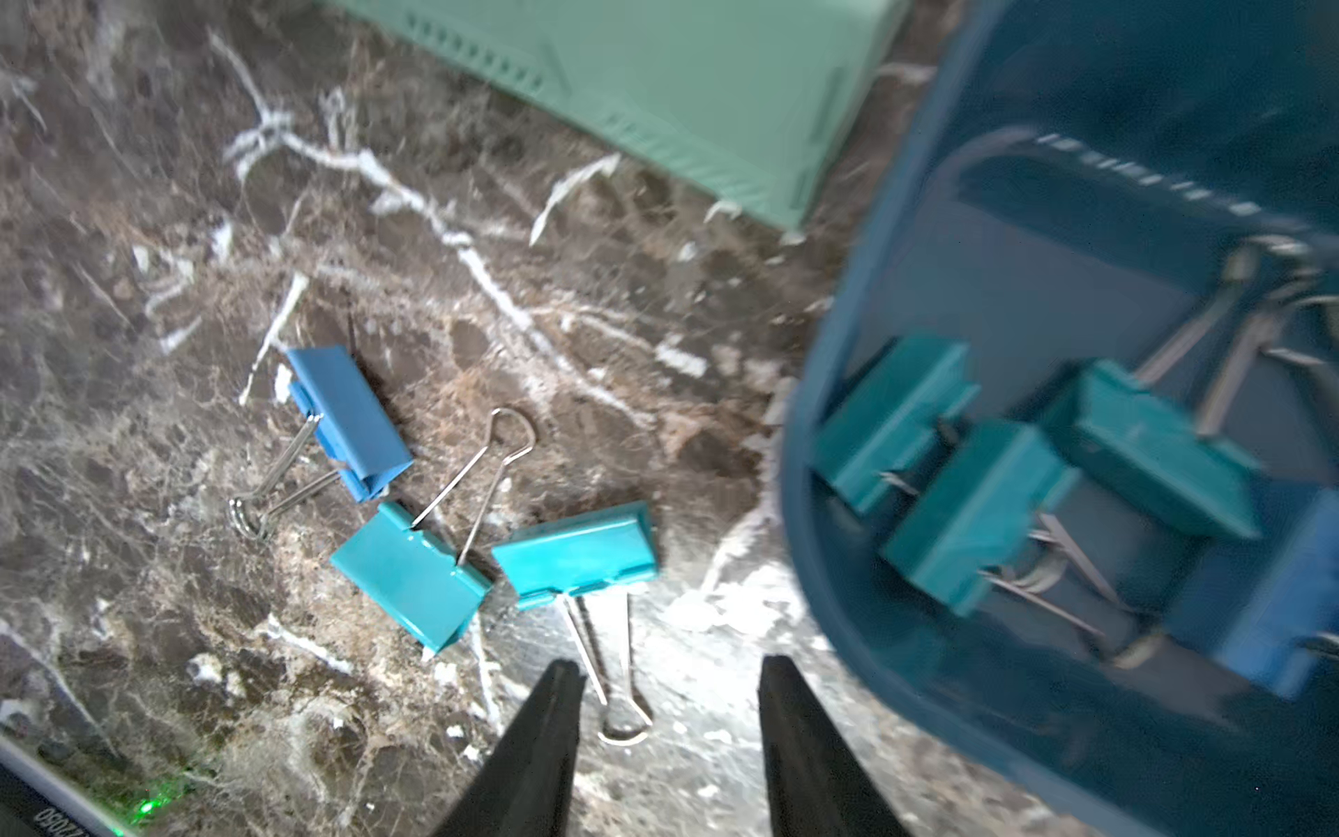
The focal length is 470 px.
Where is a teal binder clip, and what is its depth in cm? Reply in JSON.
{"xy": [909, 399], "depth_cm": 13.5}
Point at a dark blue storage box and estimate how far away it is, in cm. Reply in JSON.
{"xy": [1123, 134], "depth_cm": 13.4}
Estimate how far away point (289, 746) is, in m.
0.192
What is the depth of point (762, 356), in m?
0.161
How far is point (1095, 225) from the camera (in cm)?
14.3
